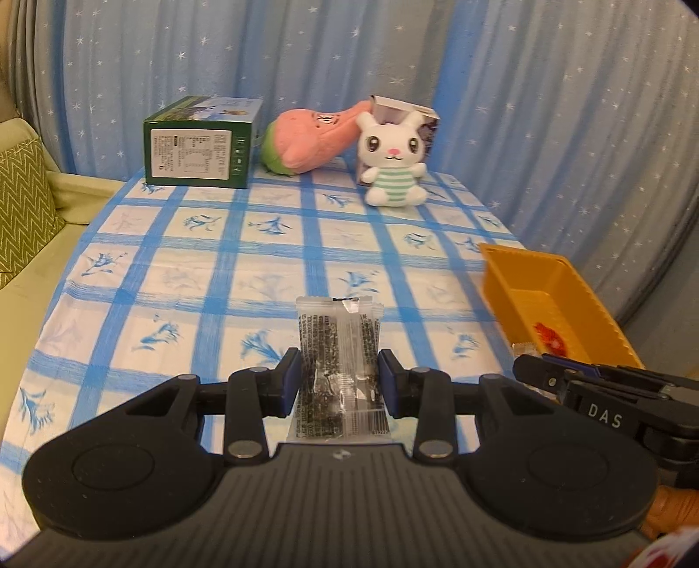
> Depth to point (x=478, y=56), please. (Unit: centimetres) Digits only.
67.4
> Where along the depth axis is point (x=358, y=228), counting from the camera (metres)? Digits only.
0.540
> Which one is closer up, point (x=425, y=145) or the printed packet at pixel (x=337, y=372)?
printed packet at pixel (x=337, y=372)
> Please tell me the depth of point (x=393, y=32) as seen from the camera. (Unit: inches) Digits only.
24.2
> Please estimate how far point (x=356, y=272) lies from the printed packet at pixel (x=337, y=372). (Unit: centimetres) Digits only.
31.3
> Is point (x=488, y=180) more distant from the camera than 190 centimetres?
No.
